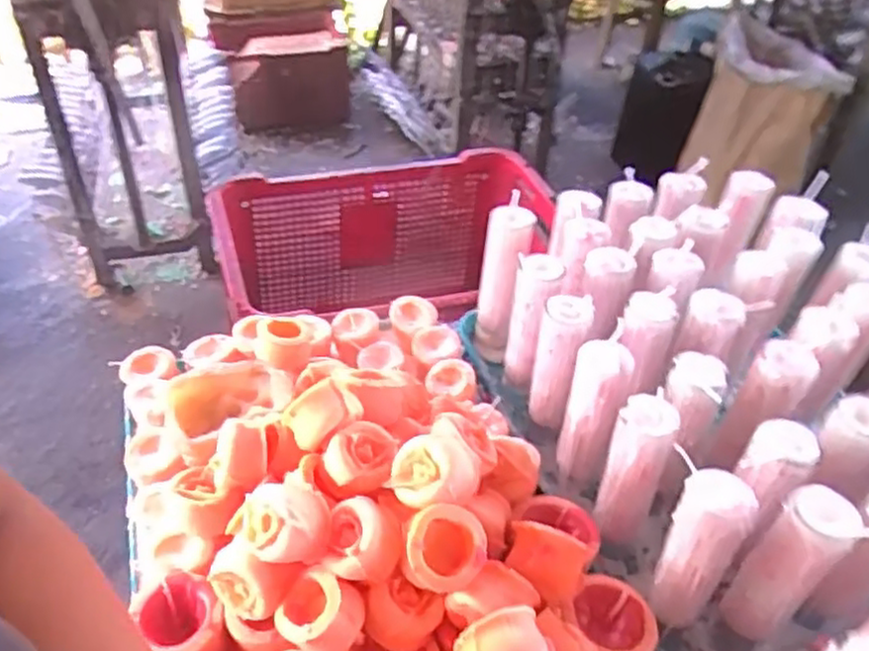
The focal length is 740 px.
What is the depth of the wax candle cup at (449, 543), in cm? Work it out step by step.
Endpoints: (444, 503), (444, 594)
Physical size ≈ 6.2 cm
Size in the image = 594 - 503 = 91 px
Distance from the camera = focal length * physical size / size in the image = 740 * 6.2 / 91 = 50.4 cm
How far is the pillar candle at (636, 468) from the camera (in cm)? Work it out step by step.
Endpoints: (661, 393), (611, 541)
Physical size ≈ 12.2 cm
Size in the image = sqrt((661 - 611)^2 + (541 - 393)^2) = 156 px
Distance from the camera = focal length * physical size / size in the image = 740 * 12.2 / 156 = 57.9 cm
